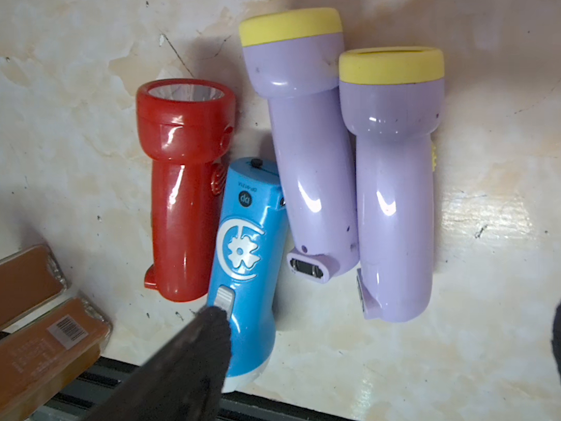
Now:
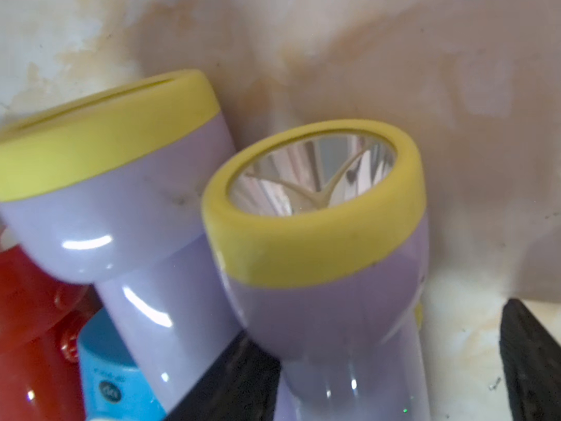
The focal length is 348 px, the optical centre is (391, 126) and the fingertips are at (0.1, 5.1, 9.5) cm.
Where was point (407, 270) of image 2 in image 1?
[433, 96]
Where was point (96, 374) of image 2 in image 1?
[239, 186]
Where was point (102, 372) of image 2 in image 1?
[244, 184]
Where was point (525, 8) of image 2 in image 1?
out of view
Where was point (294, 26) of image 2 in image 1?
out of view
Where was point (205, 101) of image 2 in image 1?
[338, 22]
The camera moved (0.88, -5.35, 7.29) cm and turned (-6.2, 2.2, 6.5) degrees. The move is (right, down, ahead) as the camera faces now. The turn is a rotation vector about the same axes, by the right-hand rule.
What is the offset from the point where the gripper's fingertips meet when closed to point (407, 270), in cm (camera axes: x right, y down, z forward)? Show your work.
Match in image 1: (433, 96)
Lens distortion: small
Without the rotation = (433, 96) rotated by (6.2, -2.2, -6.5) degrees = (414, 54)
Disparity in y = 54 − 270 = -216 px
Pixels from centre = 54 − 126 = -72 px
Depth = (focal length × move down − pixels from centre × move ahead) ÷ disparity = (348 × (-5.35) − (-72) × 7.29) ÷ (-216) = (-1861.8 − (-524.88)) ÷ (-216) = -1336.92 ÷ (-216) = 6.2 cm
Right of the camera ≈ 0.3 cm
Down from the camera ≈ 2.4 cm
From the fingertips = (right, down, depth) − fingertips = (0.3, 2.4, 6.2) − (0.1, 5.1, 9.5) = (0.2, -2.7, -3.3) cm
Between the fingers? no
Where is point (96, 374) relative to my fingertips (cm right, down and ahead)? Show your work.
Match in image 1: (239, 186)
Lens distortion: small
Without the rotation = (239, 186) rotated by (6.2, -2.2, -6.5) degrees = (231, 166)
Disparity in y = 166 − 374 = -208 px
Pixels from centre = 166 − 126 = 40 px
Depth = (focal length × move down − pixels from centre × move ahead) ÷ disparity = (348 × (-5.35) − 40 × 7.29) ÷ (-208) = (-1861.8 − 291.6) ÷ (-208) = -2153.4 ÷ (-208) = 10.4 cm
Right of the camera ≈ -8.8 cm
Down from the camera ≈ 7.0 cm
From the fingertips = (right, down, depth) − fingertips = (-8.8, 7.0, 10.4) − (0.1, 5.1, 9.5) = (-8.9, 1.9, 0.9) cm
Between the fingers? no
